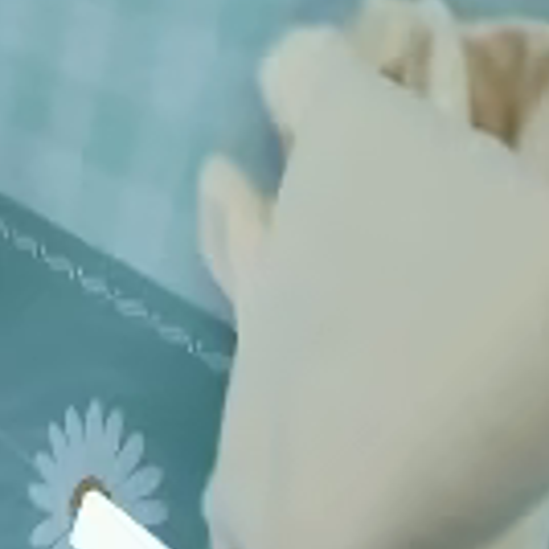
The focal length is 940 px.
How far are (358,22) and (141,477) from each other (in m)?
0.261

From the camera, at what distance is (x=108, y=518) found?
0.523 meters

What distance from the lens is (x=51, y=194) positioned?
568 mm

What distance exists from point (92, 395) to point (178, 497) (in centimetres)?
8.8

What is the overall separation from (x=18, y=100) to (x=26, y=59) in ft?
0.082

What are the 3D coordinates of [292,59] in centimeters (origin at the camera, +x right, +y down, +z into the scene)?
(0.8, -9.7, 43.7)

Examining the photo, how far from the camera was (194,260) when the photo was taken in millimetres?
481

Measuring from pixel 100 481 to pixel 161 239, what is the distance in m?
0.145

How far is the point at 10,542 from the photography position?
23.05 inches

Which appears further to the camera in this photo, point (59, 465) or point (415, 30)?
point (59, 465)

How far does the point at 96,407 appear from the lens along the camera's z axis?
534mm

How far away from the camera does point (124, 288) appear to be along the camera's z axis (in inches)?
20.46

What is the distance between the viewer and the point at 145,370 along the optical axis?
0.506m

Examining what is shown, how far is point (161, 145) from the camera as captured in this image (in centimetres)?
50.0

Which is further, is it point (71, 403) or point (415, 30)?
point (71, 403)

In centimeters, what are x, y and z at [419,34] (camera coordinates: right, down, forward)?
(5.9, -9.7, 39.3)

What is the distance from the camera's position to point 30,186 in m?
0.582

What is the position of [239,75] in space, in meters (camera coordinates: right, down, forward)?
(-0.017, -0.094, 0.461)

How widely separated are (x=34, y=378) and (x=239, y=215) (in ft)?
0.666

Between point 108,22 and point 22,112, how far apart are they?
93 mm
